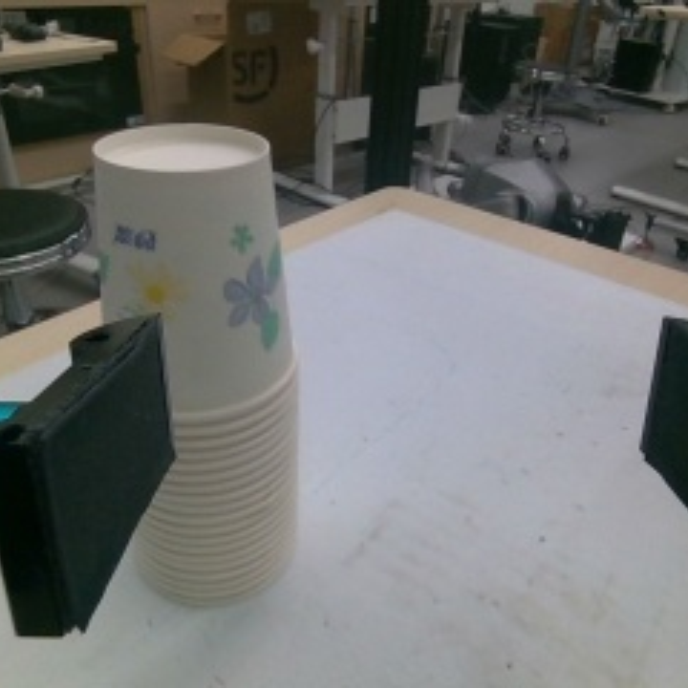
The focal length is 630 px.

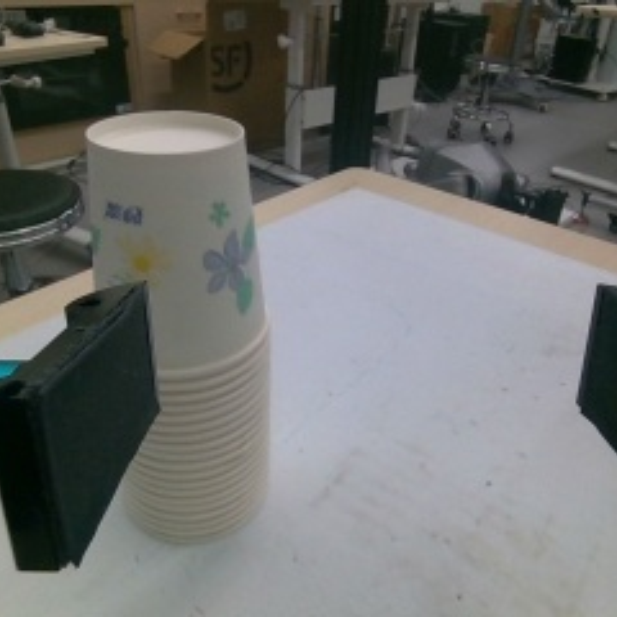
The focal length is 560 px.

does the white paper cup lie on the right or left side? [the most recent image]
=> left
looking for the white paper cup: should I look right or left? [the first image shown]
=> left
